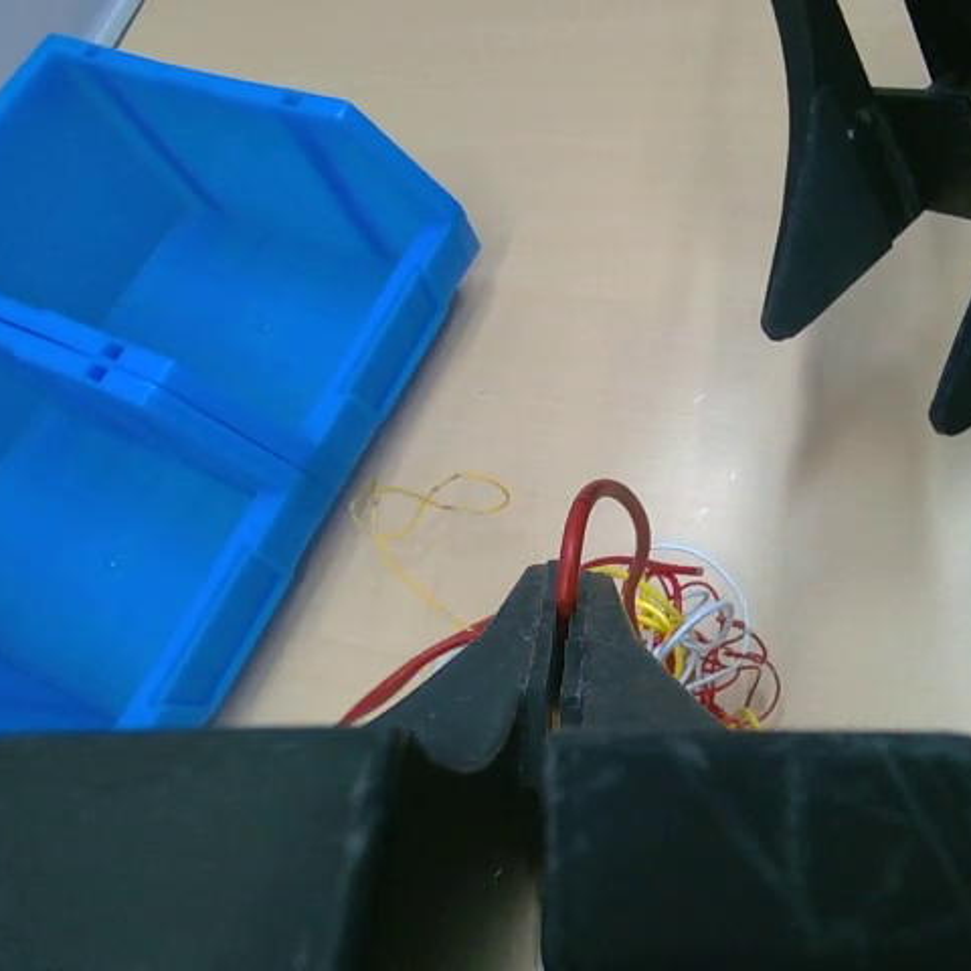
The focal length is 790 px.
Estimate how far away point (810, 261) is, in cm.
28.8
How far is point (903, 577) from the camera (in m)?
0.341
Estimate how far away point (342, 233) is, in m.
0.436
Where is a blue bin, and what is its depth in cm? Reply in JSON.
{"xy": [207, 272], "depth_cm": 48.4}
